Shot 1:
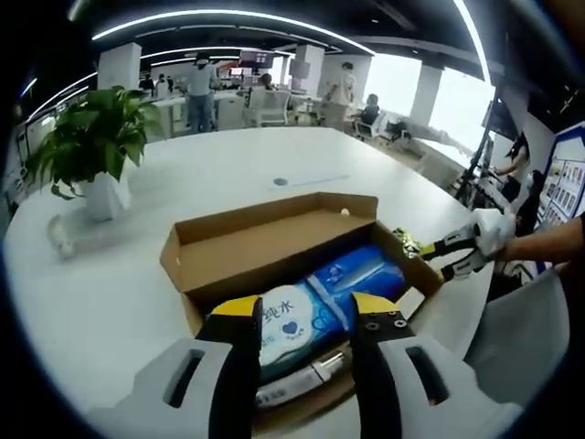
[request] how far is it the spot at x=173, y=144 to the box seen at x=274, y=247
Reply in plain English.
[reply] Looks like 0.76m.
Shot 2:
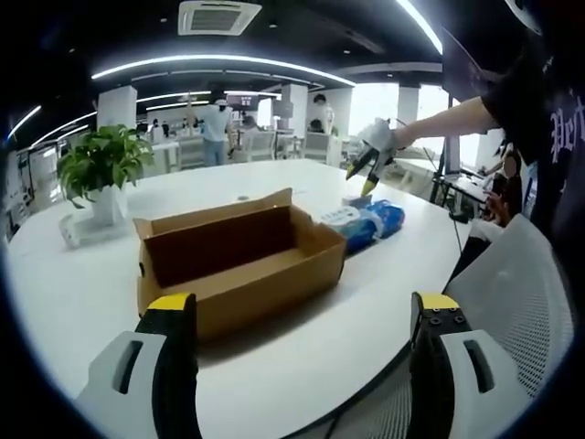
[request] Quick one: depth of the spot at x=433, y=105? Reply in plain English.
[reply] About 3.50m from the camera.
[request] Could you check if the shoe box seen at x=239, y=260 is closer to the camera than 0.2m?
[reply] no
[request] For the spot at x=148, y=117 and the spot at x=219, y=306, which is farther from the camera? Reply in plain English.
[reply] The spot at x=148, y=117 is the farther one.
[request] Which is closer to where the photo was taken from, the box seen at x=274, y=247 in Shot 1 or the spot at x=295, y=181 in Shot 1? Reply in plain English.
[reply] The box seen at x=274, y=247 in Shot 1 is nearer the lens.
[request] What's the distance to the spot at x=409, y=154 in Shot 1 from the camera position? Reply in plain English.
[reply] I'd say 3.91m.
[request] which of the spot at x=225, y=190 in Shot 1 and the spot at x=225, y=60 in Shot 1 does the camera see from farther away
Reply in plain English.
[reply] It's the spot at x=225, y=60 in Shot 1.
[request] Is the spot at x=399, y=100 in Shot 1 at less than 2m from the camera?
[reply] no
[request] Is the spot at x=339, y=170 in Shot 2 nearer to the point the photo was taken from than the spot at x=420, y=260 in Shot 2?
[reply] no
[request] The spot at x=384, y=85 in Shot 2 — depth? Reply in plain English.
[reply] The depth is 4.35m.
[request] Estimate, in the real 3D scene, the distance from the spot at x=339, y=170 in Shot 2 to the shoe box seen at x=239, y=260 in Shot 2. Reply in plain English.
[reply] Looks like 0.91m.
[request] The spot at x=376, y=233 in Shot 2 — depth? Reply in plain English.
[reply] About 0.44m.
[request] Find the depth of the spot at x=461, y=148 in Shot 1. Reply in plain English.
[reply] 3.22m, roughly.
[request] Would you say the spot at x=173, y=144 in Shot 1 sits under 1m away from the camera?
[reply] yes
